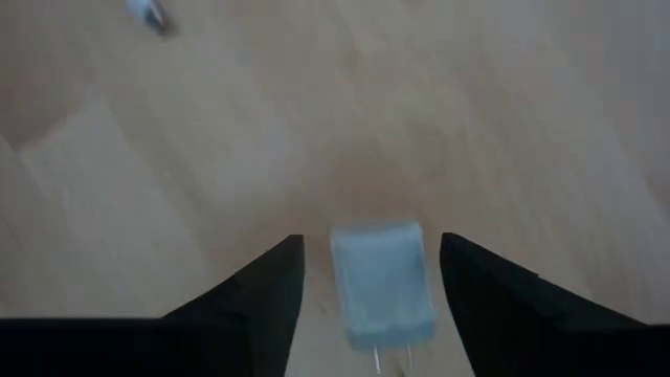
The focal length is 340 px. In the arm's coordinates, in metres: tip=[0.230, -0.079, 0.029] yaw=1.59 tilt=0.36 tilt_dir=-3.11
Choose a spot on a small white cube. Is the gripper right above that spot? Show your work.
Small white cube: pixel (382, 282)
Where the gripper would land: (371, 248)
Offset right in the image ≈ 0.003 m
Offset up in the image ≈ -0.009 m
Image right, in the arm's axes = (cos(yaw), sin(yaw)) = (cos(1.59), sin(1.59)) = (-0.019, 1.000)
Image up, in the arm's axes = (-sin(yaw), cos(yaw)) = (-1.000, -0.019)
Move = offset right · image right + offset up · image up = 0.003 · (-0.019, 1.000) + (-0.009) · (-1.000, -0.019) = (0.009, 0.003) m
New position = tip + move = (0.230, -0.079) + (0.009, 0.003) = (0.239, -0.076) m
Length of the move = √(0.009² + 0.003²) = 0.009 m
Lined up (within 0.02 m)? 0.009 < 0.02, so yes
